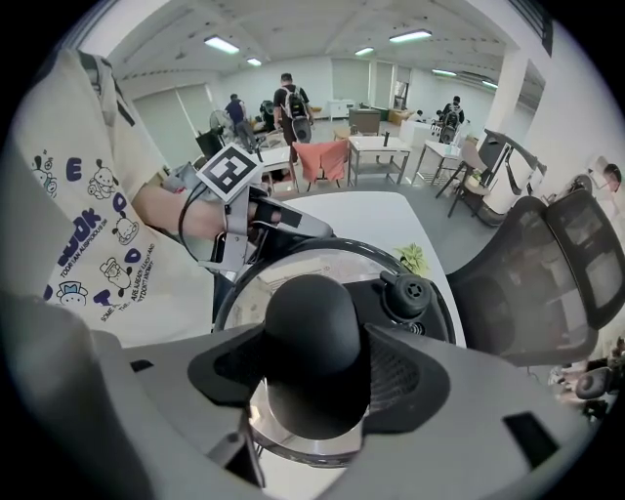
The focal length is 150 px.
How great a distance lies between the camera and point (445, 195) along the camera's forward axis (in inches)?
62.58

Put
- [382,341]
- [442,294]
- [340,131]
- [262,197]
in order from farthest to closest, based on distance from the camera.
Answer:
[340,131] → [442,294] → [262,197] → [382,341]

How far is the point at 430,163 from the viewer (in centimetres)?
213.2

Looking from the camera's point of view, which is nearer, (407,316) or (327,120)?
(407,316)

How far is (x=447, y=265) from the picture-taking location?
3.706ft

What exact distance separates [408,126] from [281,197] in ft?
12.888

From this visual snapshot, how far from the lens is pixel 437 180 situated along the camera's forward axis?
1799 millimetres

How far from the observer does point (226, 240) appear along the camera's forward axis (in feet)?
0.566

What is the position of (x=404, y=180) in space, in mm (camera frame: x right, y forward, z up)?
(1296, 1864, 1056)

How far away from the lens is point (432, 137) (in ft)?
9.336

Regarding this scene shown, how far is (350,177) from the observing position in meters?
1.976

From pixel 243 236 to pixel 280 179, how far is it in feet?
6.267

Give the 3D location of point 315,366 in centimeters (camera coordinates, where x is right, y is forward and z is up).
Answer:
(0.0, 6.2, -5.7)

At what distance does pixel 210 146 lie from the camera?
2538mm

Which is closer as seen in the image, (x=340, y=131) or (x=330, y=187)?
(x=330, y=187)

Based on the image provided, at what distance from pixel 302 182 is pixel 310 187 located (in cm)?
19.0

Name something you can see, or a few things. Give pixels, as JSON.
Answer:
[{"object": "lid knob", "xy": [312, 317]}]

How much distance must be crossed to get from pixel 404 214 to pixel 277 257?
1.585 ft
